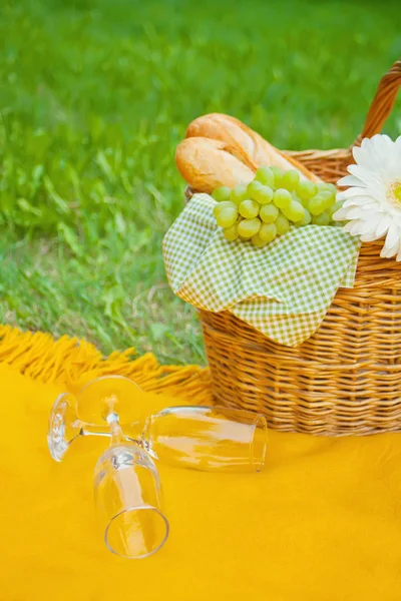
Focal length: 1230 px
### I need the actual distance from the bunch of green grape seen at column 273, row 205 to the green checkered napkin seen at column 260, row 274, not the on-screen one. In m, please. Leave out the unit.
0.067

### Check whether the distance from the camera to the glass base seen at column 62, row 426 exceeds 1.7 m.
Nope

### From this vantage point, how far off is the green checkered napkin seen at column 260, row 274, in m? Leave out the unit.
1.175

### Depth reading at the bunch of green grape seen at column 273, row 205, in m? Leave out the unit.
1.161

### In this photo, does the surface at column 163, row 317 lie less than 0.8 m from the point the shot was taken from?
Nope

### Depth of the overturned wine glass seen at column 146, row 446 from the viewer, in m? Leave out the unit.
1.209

